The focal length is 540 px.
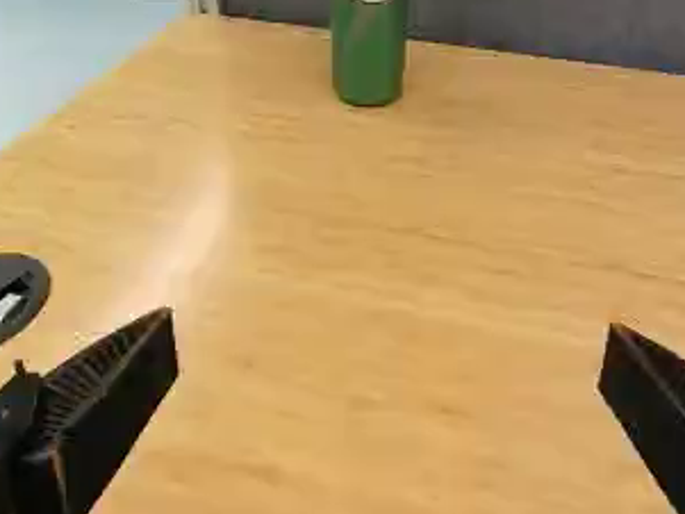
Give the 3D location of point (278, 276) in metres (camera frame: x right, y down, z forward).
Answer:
(-0.046, 0.013, 0.405)

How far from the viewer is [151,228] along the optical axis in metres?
0.45

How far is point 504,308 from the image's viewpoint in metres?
0.38

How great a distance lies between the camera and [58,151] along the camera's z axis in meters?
0.52

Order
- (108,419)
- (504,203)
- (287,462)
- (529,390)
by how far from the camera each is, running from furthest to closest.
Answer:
(504,203) > (529,390) > (287,462) > (108,419)

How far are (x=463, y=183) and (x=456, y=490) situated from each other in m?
0.26

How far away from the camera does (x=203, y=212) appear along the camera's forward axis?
0.45m

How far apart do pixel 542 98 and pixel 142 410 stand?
1.764 feet

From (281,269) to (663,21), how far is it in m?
0.55

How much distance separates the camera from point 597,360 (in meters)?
0.35

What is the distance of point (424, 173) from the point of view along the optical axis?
0.48 m

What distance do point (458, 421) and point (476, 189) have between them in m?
0.22

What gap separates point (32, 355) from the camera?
364mm

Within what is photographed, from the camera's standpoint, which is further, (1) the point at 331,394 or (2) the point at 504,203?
(2) the point at 504,203

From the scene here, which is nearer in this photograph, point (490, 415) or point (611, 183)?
point (490, 415)

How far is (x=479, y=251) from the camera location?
417 millimetres

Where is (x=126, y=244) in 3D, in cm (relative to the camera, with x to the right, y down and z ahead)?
(-16.6, -1.2, 43.3)

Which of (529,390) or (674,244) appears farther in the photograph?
(674,244)

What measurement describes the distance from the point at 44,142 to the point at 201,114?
0.14 m

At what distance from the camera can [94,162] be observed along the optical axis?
0.51 m

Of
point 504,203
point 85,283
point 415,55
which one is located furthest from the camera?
point 415,55

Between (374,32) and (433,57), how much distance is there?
16.7cm

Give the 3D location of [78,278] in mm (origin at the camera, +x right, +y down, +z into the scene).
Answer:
(-189, 14, 410)
